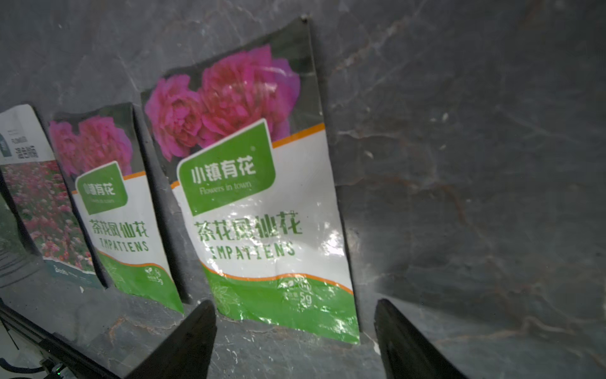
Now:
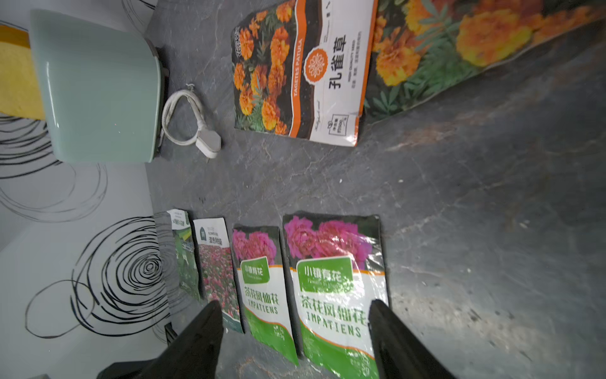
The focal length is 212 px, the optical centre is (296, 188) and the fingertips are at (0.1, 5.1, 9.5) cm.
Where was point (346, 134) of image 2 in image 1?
out of view
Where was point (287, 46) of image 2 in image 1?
out of view
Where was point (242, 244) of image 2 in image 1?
[71, 147]
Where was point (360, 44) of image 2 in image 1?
out of view
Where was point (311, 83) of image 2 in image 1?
out of view
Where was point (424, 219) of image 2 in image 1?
[388, 30]
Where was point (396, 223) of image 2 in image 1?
[338, 47]
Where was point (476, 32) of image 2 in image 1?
out of view
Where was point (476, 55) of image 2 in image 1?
out of view
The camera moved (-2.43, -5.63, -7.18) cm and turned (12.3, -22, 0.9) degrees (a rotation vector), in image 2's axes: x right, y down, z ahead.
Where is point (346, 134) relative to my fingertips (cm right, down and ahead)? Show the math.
In image 1: out of view, so can't triangulate
Depth by eye ≈ 16.1 cm
Right of the camera ≈ 3.8 cm
Down from the camera ≈ -3.8 cm
Offset = (right, down, depth) - fingertips = (3.8, -3.8, 16.1) - (0.1, 5.1, 9.5) = (3.7, -8.9, 6.6) cm
Would closing now pinch that exact spot? no
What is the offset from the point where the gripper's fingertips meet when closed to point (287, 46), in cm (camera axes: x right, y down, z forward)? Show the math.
In image 1: out of view, so can't triangulate
Depth by eye ≈ 18.9 cm
Right of the camera ≈ -0.8 cm
Down from the camera ≈ -11.8 cm
Offset = (right, down, depth) - fingertips = (-0.8, -11.8, 18.9) - (0.1, 5.1, 9.5) = (-0.9, -16.9, 9.4) cm
Would closing now pinch that exact spot? no
